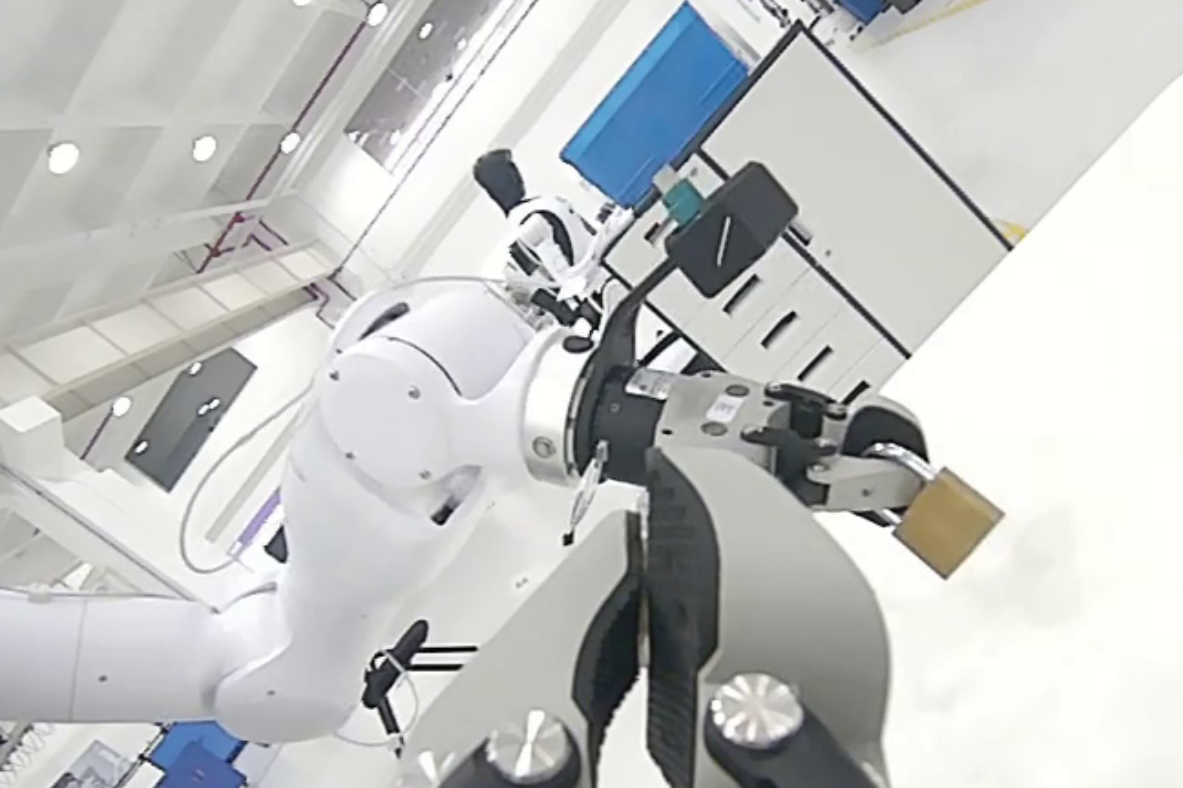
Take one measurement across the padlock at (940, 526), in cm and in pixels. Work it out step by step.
Physical size ~ 3.8 cm
Opposite edges: (915, 556), (974, 488)
Size in the image = sqrt((974 - 915)**2 + (556 - 488)**2) = 90 px
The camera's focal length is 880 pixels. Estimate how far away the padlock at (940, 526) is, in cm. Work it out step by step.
Distance = focal length * physical size / size in the image = 880 * 3.8 / 90 = 37.2 cm
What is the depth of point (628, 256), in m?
2.08
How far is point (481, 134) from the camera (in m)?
5.98
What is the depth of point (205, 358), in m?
6.00
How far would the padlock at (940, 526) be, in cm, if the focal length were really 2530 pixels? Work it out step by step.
Distance = focal length * physical size / size in the image = 2530 * 3.8 / 90 = 106.8 cm
